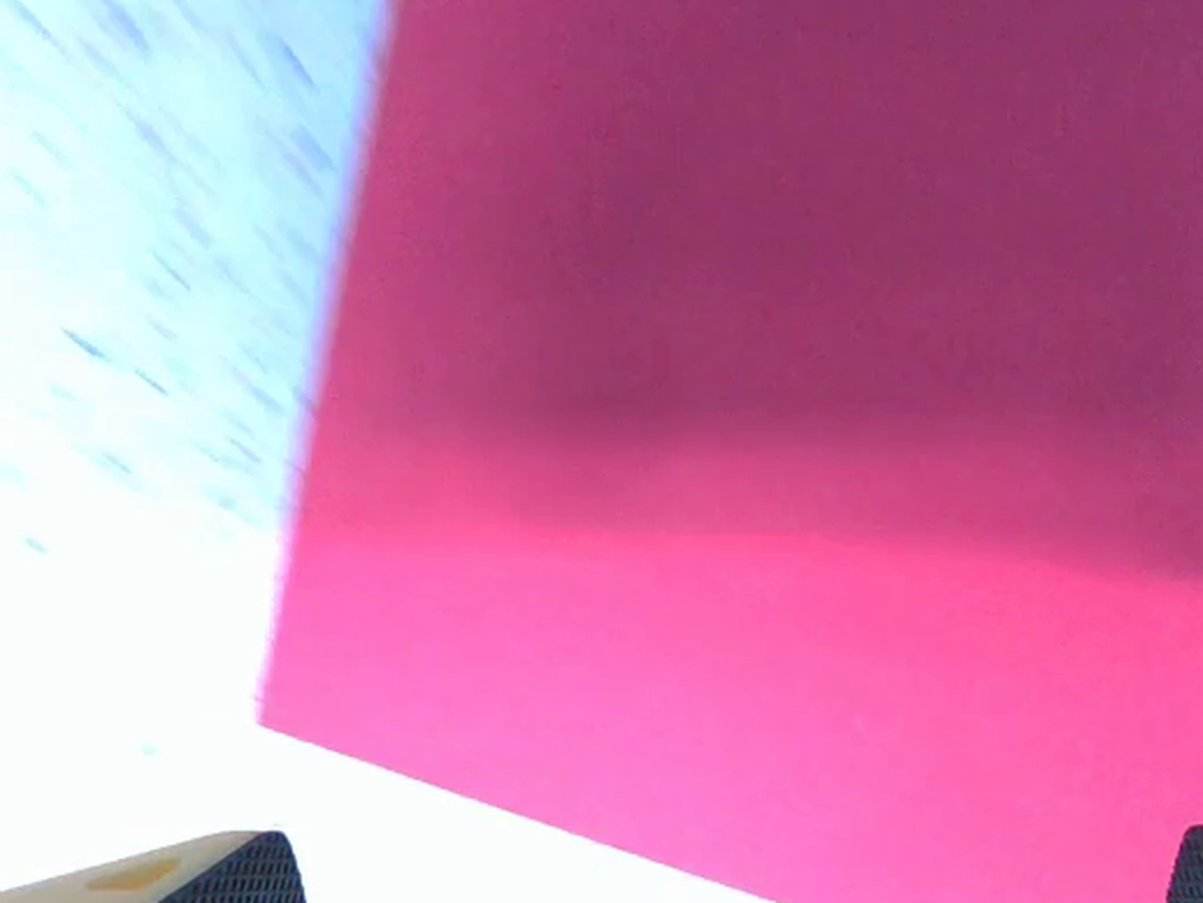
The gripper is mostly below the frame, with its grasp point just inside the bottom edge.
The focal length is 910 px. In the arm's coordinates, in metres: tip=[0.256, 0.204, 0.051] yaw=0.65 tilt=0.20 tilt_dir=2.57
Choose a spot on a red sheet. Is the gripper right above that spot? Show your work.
Red sheet: pixel (888, 449)
Where the gripper would land: (756, 683)
Offset right in the image ~ 0.019 m
Offset up in the image ~ 0.036 m
Image right, in the arm's axes = (cos(yaw), sin(yaw)) = (cos(0.65), sin(0.65)) = (0.796, 0.605)
Image up, in the arm's axes = (-sin(yaw), cos(yaw)) = (-0.605, 0.796)
Move = offset right * image right + offset up * image up = 0.019 * (0.796, 0.605) + 0.036 * (-0.605, 0.796) = (-0.007, 0.040) m
New position = tip + move = (0.256, 0.204) + (-0.007, 0.040) = (0.249, 0.244) m
Distance to move = sqrt((-0.007)**2 + 0.040**2) = 0.041 m
Lined up (within 0.02 m)? 0.041 >= 0.02, so no
